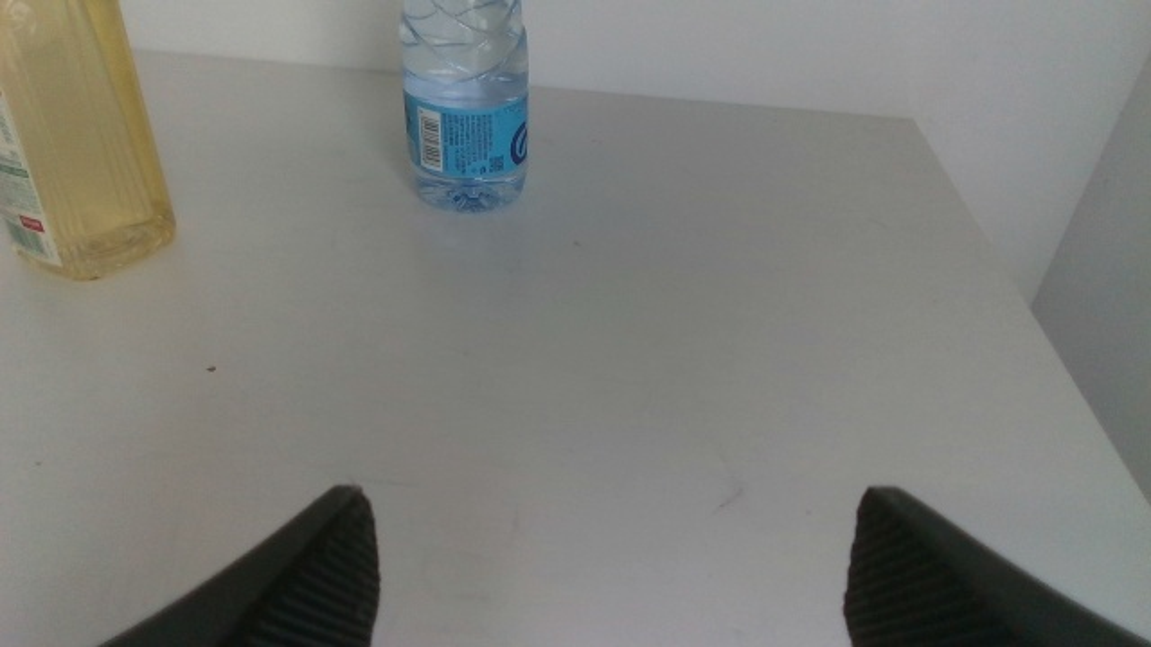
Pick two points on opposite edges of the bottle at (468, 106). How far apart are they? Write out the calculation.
Physical size ~ 6.4 cm
Edge pixels: (405, 106), (526, 106)
Size in pixels = 526 - 405 = 121 px
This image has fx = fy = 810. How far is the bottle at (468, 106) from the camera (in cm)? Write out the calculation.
Distance from the camera = focal length * physical size / size in pixels = 810 * 6.4 / 121 = 42.8 cm
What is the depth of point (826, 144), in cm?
57.7
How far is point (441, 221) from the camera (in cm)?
45.1
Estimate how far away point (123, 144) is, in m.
0.376
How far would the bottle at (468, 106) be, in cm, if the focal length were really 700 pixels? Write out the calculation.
Distance from the camera = focal length * physical size / size in pixels = 700 * 6.4 / 121 = 37.0 cm
